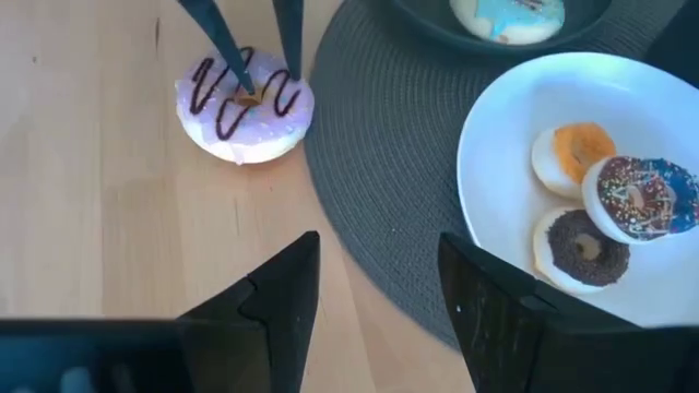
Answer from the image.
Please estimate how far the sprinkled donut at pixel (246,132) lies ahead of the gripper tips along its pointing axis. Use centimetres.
10.8 cm along the approach axis.
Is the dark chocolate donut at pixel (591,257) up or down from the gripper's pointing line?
Go down.
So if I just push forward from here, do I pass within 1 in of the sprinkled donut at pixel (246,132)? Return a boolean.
False
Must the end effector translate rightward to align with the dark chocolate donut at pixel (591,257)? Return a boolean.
True
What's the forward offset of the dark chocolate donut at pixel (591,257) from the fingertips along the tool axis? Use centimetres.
The dark chocolate donut at pixel (591,257): 7.2 cm.
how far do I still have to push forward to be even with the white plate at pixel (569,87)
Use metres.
The white plate at pixel (569,87): 0.171 m.
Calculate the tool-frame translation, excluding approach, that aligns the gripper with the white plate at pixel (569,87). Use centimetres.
It's 14.9 cm to the right and 4.0 cm up.
